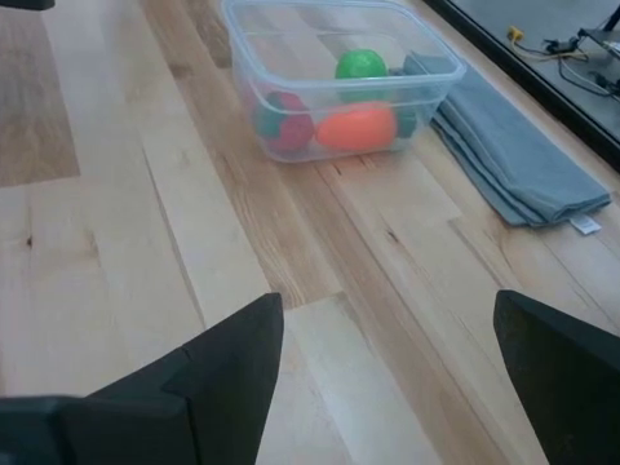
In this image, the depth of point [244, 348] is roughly 3 inches.
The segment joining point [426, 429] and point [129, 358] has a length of 6 inches.
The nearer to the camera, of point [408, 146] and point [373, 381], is point [373, 381].
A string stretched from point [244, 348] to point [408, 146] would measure 13 inches.
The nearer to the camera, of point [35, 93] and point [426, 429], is point [426, 429].
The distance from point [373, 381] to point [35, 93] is 13 inches.
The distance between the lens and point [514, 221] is 13 inches.
